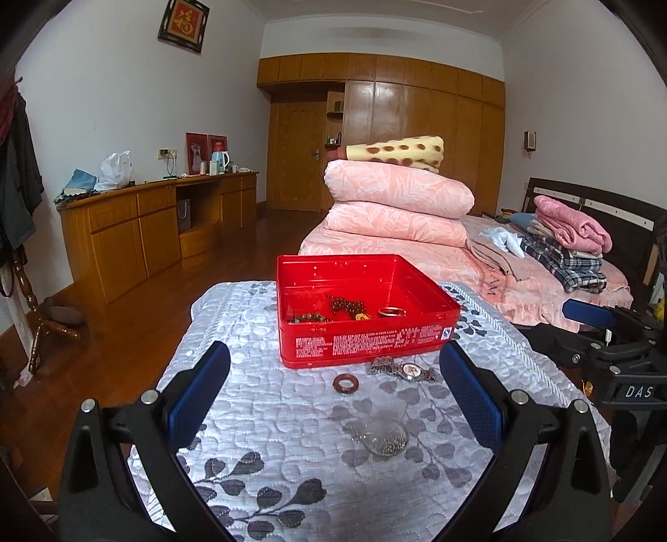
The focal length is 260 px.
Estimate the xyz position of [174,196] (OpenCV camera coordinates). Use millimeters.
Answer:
(-1157, -557, 1522)

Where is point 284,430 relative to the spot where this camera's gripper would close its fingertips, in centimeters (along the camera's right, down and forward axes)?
(-5.0, 12.0, 8.7)

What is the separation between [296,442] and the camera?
206 millimetres

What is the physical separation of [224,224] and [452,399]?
245.5 centimetres

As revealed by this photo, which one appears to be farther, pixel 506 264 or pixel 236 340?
pixel 506 264

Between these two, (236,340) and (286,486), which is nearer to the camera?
(286,486)

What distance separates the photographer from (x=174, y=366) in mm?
272

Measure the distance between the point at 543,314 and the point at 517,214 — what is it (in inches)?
59.02

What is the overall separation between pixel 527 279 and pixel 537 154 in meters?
2.386

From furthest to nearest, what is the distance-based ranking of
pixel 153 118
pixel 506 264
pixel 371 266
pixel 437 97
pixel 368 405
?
pixel 437 97 > pixel 153 118 > pixel 506 264 > pixel 371 266 > pixel 368 405

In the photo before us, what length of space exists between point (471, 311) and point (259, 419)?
42.7 centimetres

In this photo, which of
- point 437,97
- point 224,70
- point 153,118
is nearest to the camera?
point 153,118

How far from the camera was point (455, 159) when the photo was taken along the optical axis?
3044 mm

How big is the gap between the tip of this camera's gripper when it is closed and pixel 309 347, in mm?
172

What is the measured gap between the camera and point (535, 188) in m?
2.066

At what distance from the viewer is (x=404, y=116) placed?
9.632 feet

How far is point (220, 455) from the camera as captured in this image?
0.575 ft

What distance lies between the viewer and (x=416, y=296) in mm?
466

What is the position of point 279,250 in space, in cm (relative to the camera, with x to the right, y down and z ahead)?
(-48.9, -20.4, 220.3)

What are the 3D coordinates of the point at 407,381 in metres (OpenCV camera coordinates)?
(0.089, 0.134, 0.293)

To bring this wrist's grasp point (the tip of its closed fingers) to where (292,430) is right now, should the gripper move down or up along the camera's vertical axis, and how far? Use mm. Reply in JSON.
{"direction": "down", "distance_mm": 120}

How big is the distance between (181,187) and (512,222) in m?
3.027

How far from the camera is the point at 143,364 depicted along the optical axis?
811 millimetres

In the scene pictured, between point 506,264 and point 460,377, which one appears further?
point 506,264

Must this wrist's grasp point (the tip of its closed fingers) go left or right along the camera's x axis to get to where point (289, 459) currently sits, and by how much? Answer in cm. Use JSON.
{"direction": "left", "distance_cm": 4.1}

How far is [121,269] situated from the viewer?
113.3cm

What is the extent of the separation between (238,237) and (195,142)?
116.2 centimetres
